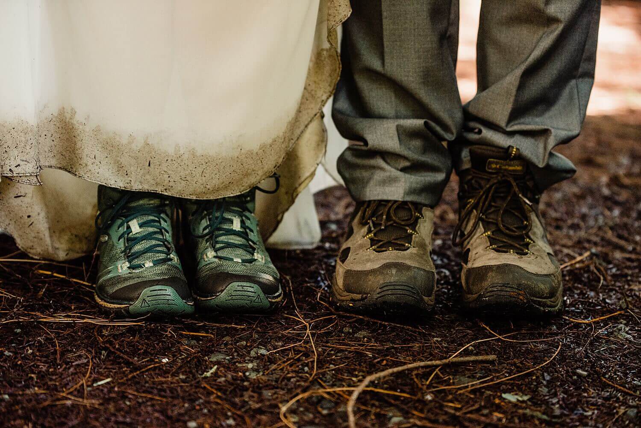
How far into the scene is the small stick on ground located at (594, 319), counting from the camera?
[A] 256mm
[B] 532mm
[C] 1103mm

[C]

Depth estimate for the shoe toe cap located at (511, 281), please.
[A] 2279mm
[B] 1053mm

[B]

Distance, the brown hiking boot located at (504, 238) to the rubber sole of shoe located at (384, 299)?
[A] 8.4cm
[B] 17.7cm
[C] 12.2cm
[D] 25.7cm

[B]

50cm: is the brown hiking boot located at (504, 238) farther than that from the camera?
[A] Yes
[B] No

[A]

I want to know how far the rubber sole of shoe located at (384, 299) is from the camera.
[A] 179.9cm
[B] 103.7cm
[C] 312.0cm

[B]

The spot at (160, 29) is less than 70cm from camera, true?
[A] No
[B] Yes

[A]

